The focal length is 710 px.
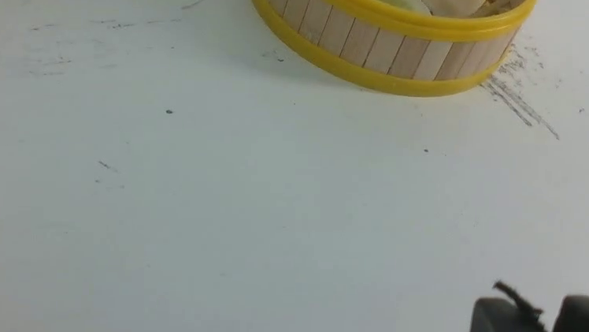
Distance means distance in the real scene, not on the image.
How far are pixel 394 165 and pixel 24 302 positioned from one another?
250 mm

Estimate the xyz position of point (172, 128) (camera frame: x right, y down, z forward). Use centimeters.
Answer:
(-7.7, -2.4, 44.7)

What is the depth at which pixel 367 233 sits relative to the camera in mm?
432

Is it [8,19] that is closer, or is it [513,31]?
[8,19]

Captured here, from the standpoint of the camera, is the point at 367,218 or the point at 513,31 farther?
the point at 513,31

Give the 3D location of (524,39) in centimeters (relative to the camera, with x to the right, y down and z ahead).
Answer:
(19.9, -11.0, 62.9)

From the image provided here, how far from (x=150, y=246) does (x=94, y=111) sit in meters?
0.10

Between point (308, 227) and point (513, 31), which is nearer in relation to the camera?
point (308, 227)

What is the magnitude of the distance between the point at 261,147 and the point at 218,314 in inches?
5.00

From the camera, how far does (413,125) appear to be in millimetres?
512

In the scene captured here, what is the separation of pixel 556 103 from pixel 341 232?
24.9cm

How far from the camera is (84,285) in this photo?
359mm

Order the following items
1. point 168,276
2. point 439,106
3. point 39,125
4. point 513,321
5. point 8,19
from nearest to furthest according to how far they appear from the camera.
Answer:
point 513,321 < point 168,276 < point 39,125 < point 8,19 < point 439,106

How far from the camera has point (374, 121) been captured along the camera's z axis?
504mm

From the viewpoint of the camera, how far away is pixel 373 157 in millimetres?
478

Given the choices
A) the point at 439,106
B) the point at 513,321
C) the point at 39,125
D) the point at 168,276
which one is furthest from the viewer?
the point at 439,106

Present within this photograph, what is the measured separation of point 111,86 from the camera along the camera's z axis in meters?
0.46

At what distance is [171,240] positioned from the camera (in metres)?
0.39

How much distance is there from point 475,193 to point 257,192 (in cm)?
15.1

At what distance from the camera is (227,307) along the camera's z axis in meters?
0.37

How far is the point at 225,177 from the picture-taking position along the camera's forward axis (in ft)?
1.41

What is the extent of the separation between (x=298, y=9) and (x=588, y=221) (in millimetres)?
248

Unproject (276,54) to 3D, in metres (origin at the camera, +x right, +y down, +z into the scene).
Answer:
(-0.013, -0.082, 0.523)
